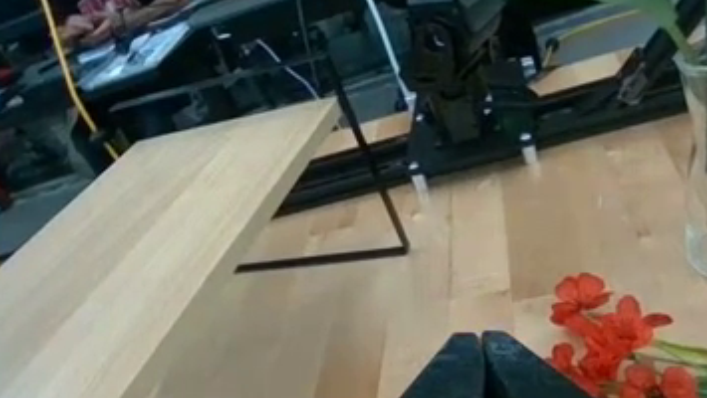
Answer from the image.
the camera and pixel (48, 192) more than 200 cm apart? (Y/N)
Y.
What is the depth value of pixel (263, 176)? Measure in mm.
Around 406 mm.
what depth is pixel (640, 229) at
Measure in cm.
Around 45.9 cm.
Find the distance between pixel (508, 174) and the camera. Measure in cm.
Around 59.4 cm.
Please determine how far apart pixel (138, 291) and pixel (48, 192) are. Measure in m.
Around 3.704 m.
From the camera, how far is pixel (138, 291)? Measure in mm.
Around 341 mm.
